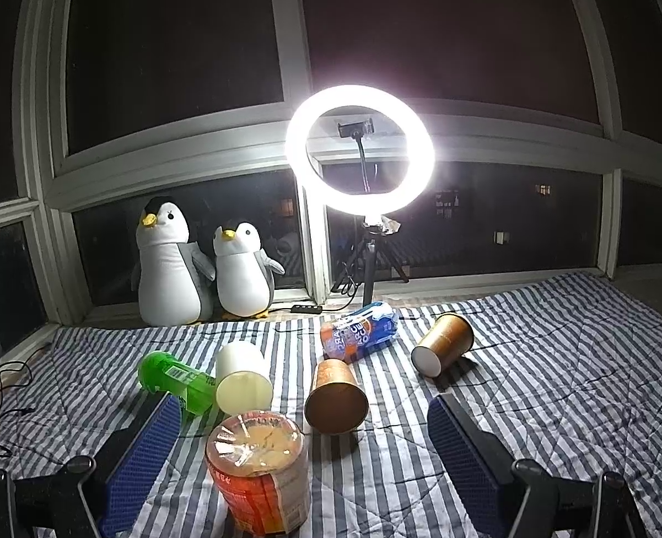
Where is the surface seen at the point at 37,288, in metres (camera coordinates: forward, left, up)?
(0.704, 0.835, -0.031)

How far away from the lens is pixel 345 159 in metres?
0.723

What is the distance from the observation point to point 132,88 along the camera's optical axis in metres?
0.654

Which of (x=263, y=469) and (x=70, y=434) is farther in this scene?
(x=70, y=434)

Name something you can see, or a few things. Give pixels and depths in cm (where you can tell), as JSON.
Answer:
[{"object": "brown paper cup", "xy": [335, 397], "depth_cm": 36.7}, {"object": "orange noodle tub", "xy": [258, 471], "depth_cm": 21.3}, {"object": "cream cup", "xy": [242, 378], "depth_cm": 39.6}, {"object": "lit ring light", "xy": [360, 149]}, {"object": "blue-orange snack bag", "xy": [360, 332], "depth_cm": 53.2}, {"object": "green bottle", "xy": [178, 381], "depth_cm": 40.4}]

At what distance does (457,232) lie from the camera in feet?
2.723

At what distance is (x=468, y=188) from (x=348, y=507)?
2.483ft

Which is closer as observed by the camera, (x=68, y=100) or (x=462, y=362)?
(x=462, y=362)

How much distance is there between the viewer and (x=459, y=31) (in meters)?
0.660

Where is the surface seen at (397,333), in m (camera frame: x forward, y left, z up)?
(0.606, -0.123, -0.117)

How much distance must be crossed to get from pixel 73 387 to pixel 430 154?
2.497 ft

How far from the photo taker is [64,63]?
0.594 metres

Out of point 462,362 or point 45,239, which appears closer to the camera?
point 462,362

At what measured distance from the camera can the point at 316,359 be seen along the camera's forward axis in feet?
1.791

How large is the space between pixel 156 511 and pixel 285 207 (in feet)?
2.215

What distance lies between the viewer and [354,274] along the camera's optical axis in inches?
30.23

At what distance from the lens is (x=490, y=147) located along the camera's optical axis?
71.0 centimetres

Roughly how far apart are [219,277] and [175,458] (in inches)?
17.70
